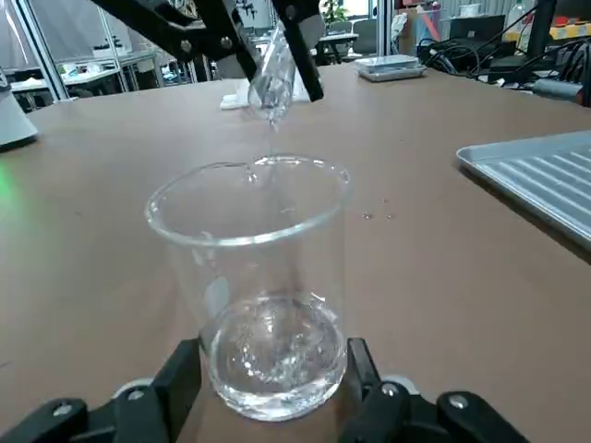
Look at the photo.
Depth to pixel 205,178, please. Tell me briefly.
It's about 163 mm away.
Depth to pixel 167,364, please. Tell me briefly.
It's about 123 mm away.
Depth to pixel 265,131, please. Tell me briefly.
It's about 597 mm away.
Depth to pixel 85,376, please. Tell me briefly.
It's about 191 mm away.
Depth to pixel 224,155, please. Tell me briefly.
It's about 508 mm away.
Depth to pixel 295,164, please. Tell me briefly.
It's about 177 mm away.
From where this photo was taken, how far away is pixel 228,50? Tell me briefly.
Maybe 226 mm.
